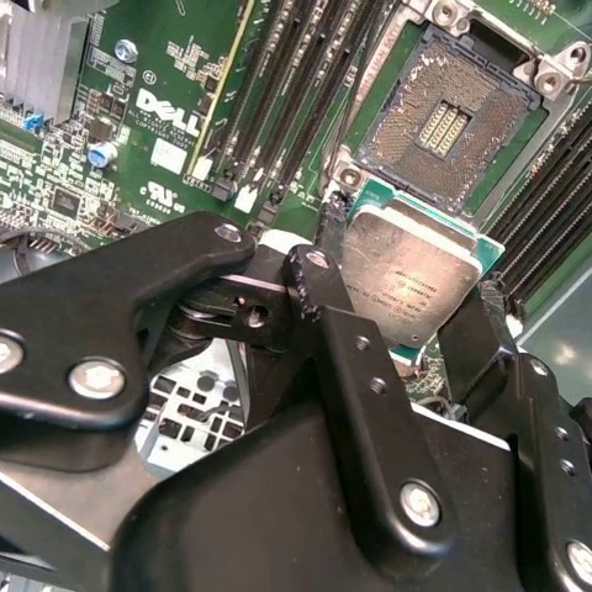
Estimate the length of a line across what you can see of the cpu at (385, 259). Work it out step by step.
Actual span ≈ 4.2 cm
Opposite edges: (345, 229), (454, 310)
Span in pixels = √((454 − 345)² + (310 − 229)²) = 136 px
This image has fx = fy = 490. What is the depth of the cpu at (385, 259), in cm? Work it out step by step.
Depth = focal length × actual span ÷ span in pixels = 490 × 4.2 ÷ 136 = 15.1 cm
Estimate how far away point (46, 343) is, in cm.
6.3
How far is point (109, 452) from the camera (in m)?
0.062
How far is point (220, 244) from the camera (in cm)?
10.2
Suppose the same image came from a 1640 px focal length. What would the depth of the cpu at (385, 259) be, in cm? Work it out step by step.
Depth = focal length × actual span ÷ span in pixels = 1640 × 4.2 ÷ 136 = 50.6 cm
